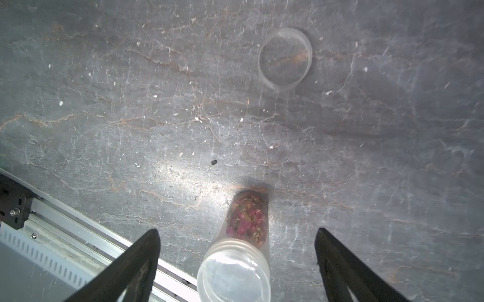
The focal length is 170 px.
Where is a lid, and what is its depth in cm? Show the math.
Position in the image: (232, 277)
Opposite edges: (198, 270), (269, 270)
Span in the image = 269 - 198 = 71 px
Actual span ≈ 5.4 cm
Depth = focal length · actual span / span in the image = 170 · 5.4 / 71 = 12.9 cm
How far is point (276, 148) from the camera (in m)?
0.228
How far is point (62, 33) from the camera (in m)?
0.269
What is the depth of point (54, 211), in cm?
29.7
